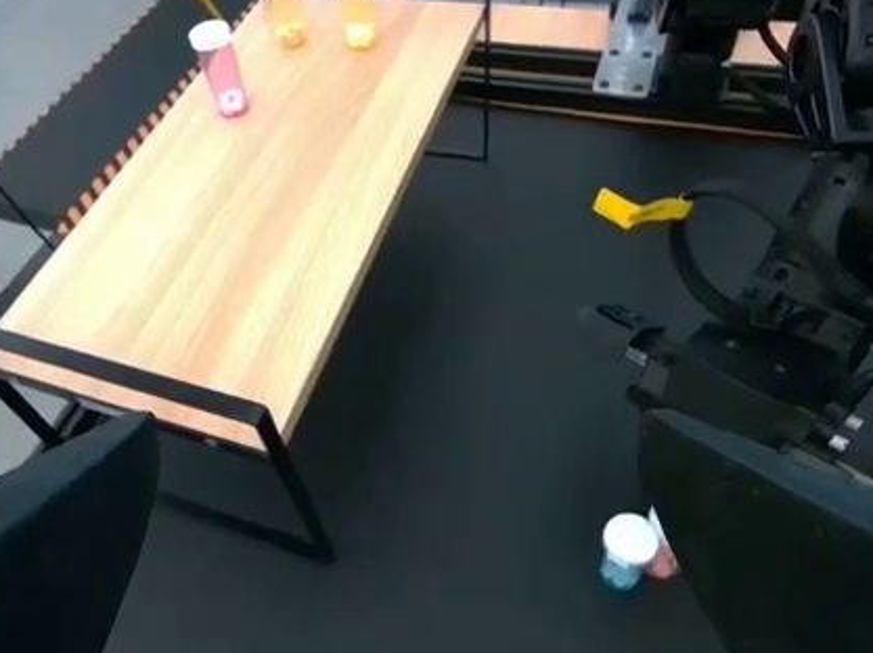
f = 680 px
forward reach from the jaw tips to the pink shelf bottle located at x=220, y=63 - 39.0 centimetres
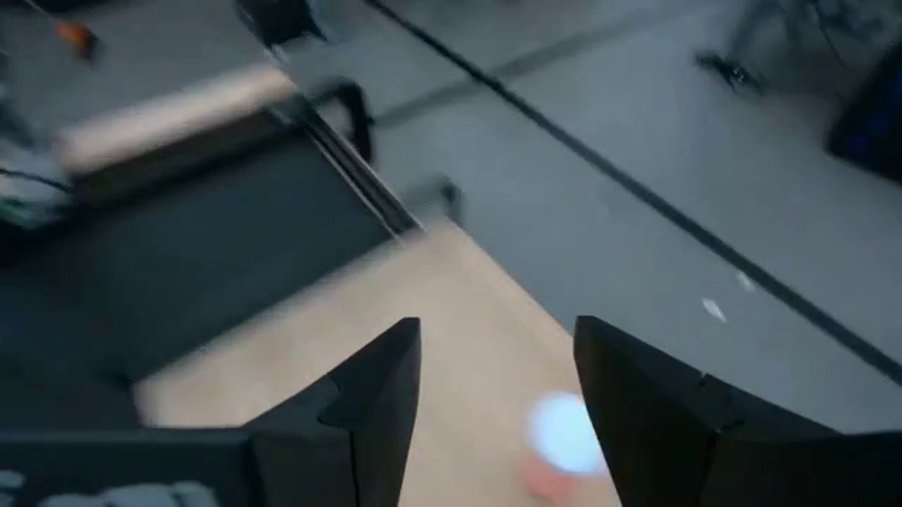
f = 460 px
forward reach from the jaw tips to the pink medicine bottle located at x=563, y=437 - 2.9 centimetres
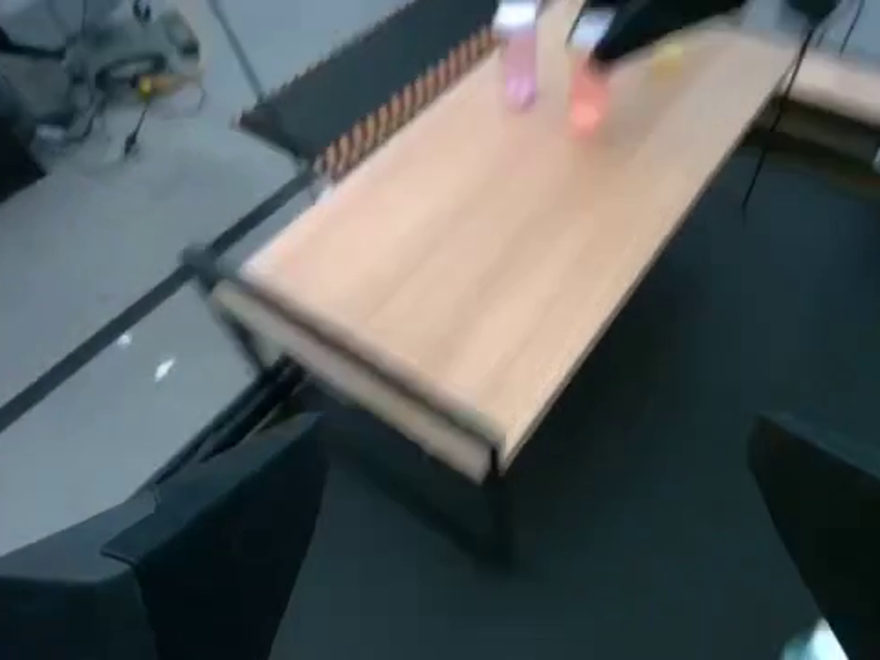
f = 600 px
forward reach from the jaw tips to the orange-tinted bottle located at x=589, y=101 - 28.5 centimetres
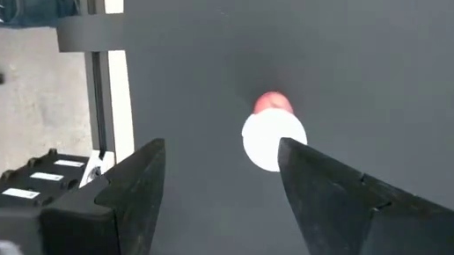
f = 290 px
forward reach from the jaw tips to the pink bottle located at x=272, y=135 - 1.5 centimetres
